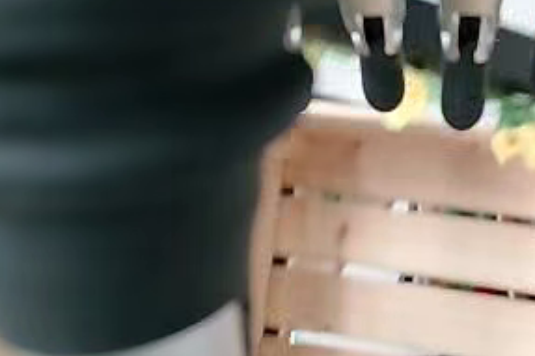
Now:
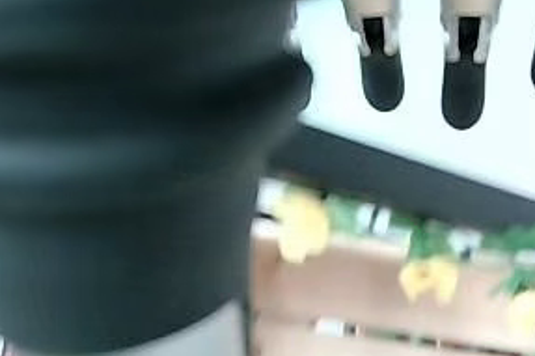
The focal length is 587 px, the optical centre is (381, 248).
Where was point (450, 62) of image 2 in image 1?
on the gripper
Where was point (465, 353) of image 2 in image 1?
out of view
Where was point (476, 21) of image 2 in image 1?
on the gripper
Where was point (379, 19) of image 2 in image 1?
on the gripper
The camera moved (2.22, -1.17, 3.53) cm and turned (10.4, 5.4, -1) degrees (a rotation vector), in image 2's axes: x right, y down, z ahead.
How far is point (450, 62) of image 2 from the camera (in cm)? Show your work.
Same point in image 1: it moves with the camera, so can't triangulate
Depth by eye ≈ 17.3 cm
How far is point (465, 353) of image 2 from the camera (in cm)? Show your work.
Same point in image 1: out of view, so can't triangulate
Depth by eye ≈ 55.0 cm
